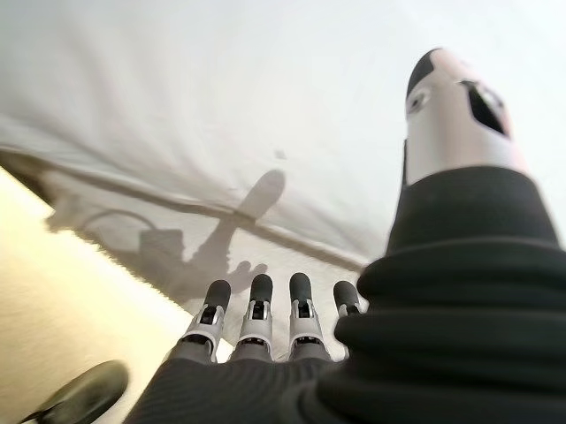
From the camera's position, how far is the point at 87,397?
0.352m

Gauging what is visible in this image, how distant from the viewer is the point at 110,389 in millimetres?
366

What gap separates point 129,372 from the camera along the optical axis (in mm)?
383

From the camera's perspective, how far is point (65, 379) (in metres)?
0.353

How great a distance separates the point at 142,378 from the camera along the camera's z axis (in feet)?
1.255

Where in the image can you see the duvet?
(221, 115)

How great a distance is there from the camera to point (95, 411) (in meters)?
0.353

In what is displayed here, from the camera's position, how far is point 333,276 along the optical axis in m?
0.233

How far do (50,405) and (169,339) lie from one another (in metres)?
0.150

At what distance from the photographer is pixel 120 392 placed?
1.219ft

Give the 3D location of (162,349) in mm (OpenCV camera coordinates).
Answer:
(-178, 188, 399)

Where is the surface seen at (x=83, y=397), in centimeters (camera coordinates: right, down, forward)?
(-25.9, 22.7, 35.0)
